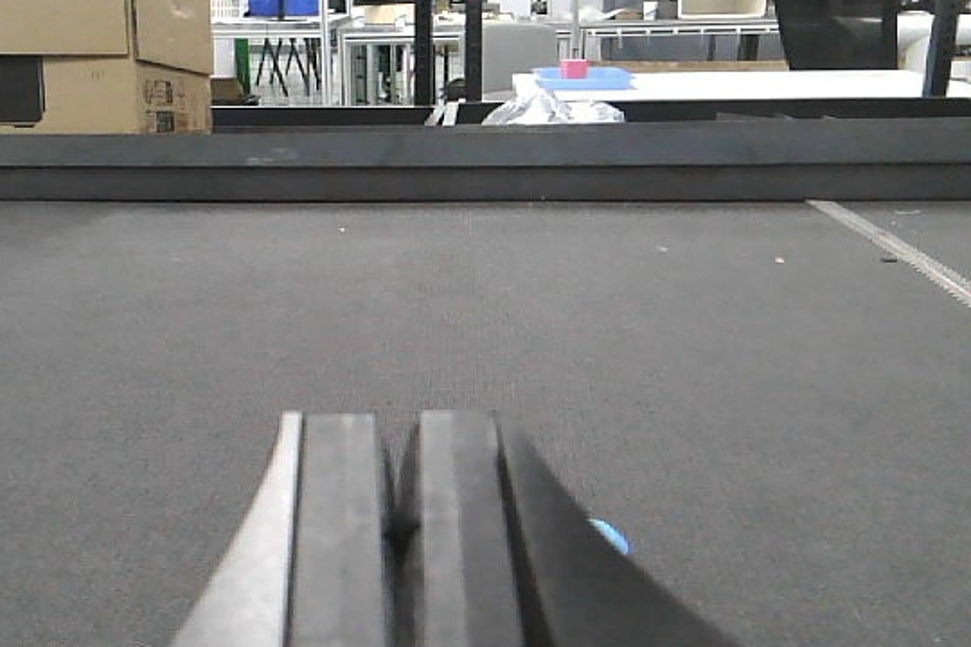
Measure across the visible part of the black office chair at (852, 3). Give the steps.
Actual size ≈ 34.5 cm
Edges: (774, 3), (898, 3)
Size in pixels = 898 − 774 = 124 px
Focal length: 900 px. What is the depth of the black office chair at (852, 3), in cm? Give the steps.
Distance = focal length × actual size / size in pixels = 900 × 34.5 / 124 = 250.4 cm
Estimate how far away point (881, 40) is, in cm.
261.3
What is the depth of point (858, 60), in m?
2.61
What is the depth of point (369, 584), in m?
0.08
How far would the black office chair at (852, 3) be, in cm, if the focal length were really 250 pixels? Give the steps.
Distance = focal length × actual size / size in pixels = 250 × 34.5 / 124 = 69.6 cm
